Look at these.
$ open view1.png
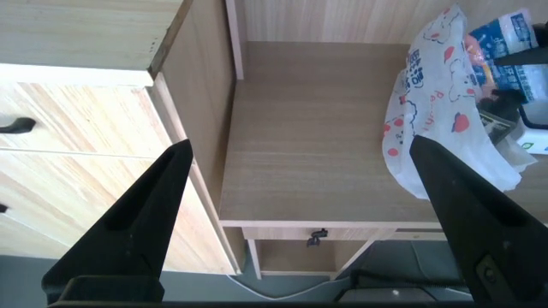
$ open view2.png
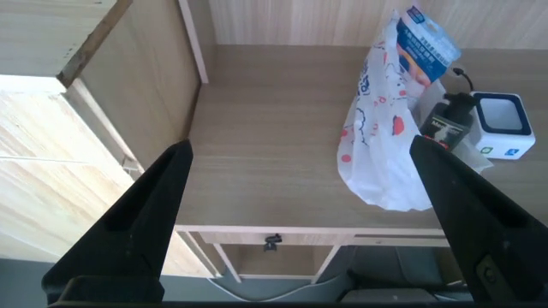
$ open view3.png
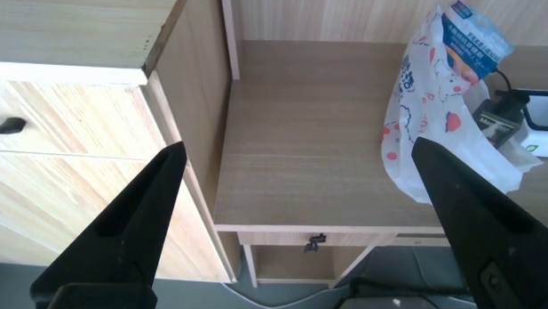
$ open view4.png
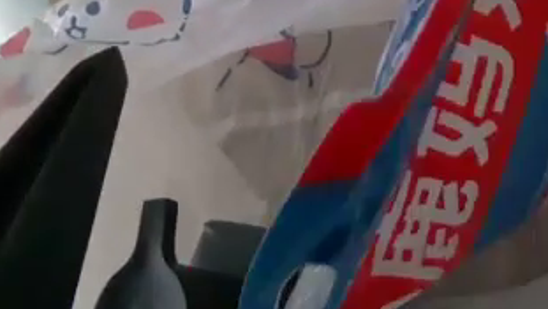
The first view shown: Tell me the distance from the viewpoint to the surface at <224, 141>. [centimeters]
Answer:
58.8 cm.
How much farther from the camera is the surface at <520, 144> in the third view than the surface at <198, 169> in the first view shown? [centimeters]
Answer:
8.4 cm.
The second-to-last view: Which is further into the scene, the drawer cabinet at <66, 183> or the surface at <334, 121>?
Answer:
The surface at <334, 121>.
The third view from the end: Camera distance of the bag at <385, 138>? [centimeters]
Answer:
43.2 cm.
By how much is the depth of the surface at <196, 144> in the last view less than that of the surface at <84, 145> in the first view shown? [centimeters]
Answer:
9.2 cm.
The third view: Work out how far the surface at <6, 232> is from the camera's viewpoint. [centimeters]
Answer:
70.9 cm.
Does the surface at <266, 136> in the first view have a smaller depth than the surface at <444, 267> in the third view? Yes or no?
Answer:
Yes.
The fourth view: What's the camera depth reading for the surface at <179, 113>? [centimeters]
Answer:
28.1 cm.
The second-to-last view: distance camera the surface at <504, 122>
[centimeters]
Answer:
47.4 cm.
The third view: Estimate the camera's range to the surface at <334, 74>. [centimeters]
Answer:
66.5 cm.
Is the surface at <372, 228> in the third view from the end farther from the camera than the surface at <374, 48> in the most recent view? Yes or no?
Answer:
Yes.
